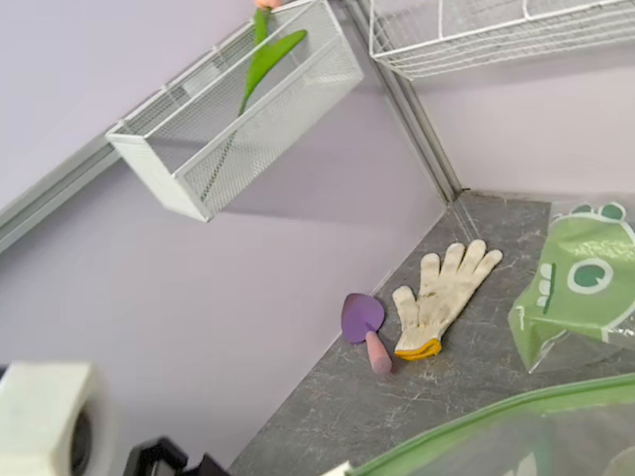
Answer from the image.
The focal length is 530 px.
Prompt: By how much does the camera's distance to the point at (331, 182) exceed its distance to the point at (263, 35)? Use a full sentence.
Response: Relative to the camera, the point at (331, 182) is deeper than the point at (263, 35) by 116 millimetres.

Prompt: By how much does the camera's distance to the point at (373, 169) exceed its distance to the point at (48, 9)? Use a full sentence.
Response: Relative to the camera, the point at (373, 169) is deeper than the point at (48, 9) by 213 millimetres.

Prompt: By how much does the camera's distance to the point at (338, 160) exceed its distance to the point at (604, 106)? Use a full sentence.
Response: Relative to the camera, the point at (338, 160) is deeper than the point at (604, 106) by 248 millimetres.

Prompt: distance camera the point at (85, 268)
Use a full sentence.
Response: From the viewpoint of this photo, the point at (85, 268) is 712 millimetres away.

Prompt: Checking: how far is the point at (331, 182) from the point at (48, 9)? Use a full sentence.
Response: Taking depth into account, the point at (331, 182) and the point at (48, 9) are 391 millimetres apart.

